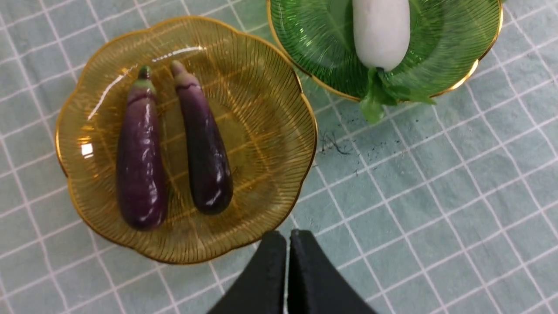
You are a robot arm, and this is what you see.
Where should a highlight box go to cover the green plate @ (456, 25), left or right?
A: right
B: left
A

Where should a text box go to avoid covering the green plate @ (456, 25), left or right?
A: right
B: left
B

